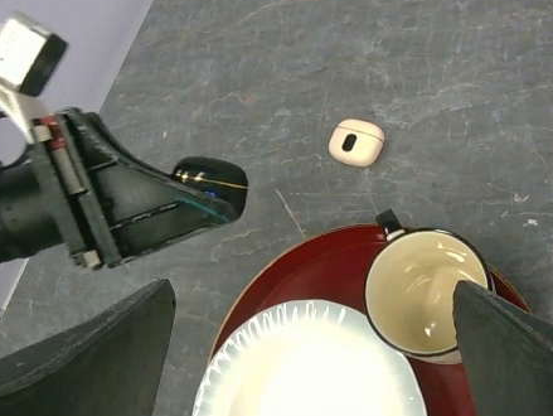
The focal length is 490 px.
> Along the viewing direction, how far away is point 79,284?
62.5 cm
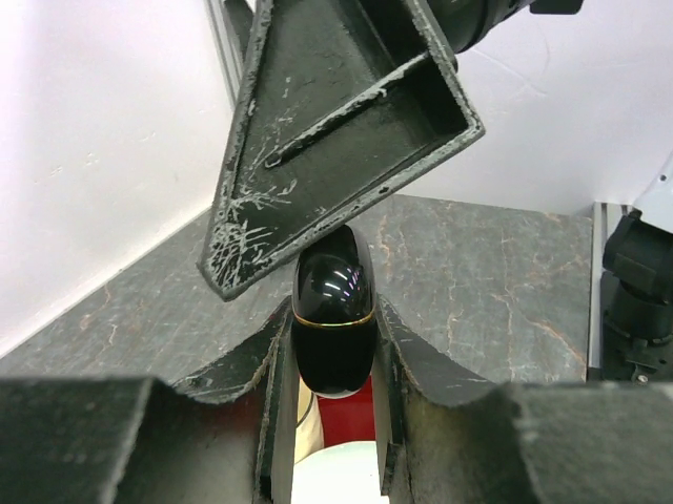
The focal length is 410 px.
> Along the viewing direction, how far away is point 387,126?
10.9 cm
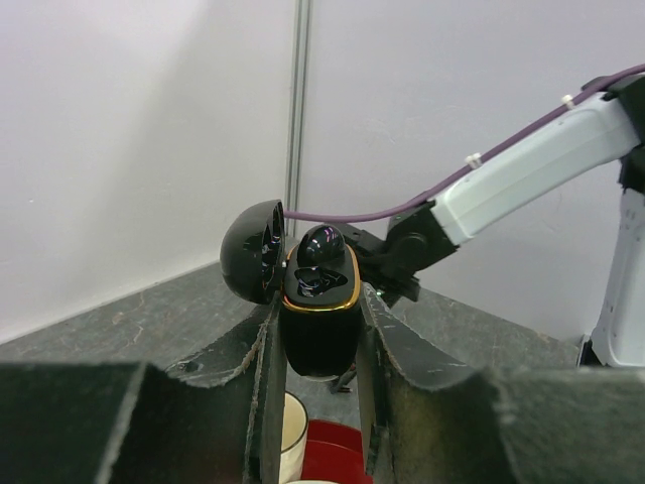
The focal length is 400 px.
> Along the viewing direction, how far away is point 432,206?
37.7 cm
